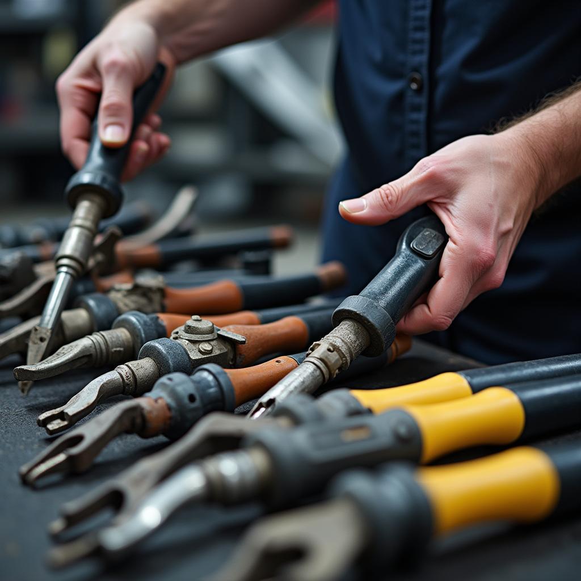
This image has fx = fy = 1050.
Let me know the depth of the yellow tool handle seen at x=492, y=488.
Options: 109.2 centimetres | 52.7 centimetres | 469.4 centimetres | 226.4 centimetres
52.7 centimetres
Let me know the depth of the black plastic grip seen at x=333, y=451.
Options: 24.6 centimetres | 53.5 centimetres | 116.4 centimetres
53.5 centimetres
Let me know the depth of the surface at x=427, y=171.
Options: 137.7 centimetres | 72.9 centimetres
72.9 centimetres
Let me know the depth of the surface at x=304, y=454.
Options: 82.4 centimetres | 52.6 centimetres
52.6 centimetres
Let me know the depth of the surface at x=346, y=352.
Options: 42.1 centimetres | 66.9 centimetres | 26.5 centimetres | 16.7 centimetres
66.9 centimetres
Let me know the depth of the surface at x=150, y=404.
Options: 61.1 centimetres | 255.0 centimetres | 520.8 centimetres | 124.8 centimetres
61.1 centimetres
